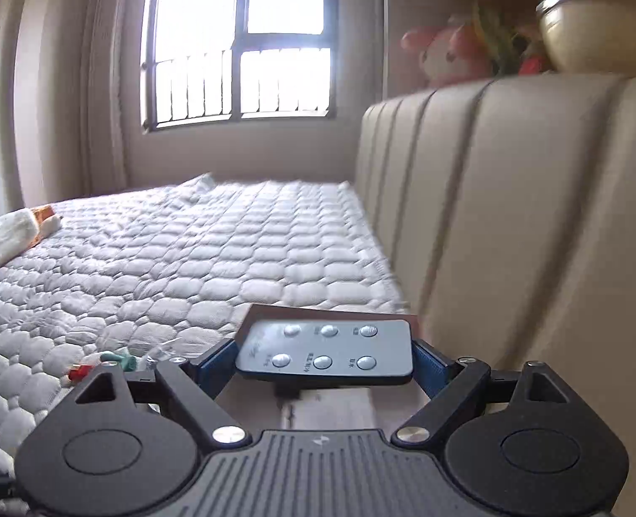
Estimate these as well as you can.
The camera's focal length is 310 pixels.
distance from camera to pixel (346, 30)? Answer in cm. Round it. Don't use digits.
One hundred sixty-five centimetres

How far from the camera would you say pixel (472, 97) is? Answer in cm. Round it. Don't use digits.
Twenty-nine centimetres

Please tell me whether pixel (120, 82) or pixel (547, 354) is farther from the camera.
Pixel (120, 82)

